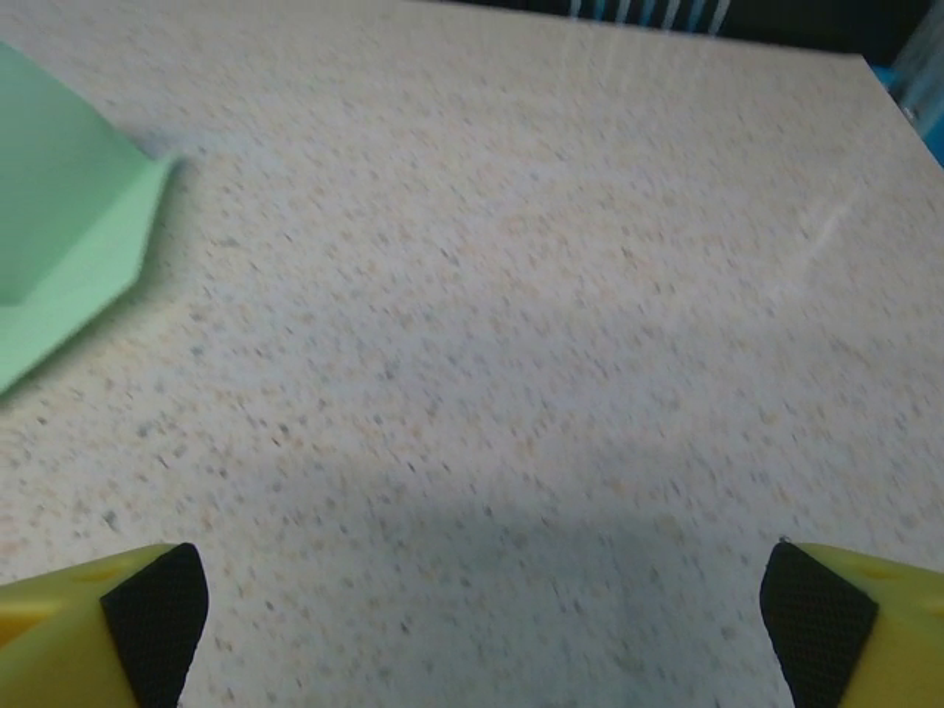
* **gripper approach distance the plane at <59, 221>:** 174 millimeters
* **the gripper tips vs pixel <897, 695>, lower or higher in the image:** Higher
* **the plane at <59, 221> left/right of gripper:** Left
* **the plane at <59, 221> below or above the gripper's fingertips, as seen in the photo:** Above
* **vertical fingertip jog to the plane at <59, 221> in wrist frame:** Up 18 millimeters
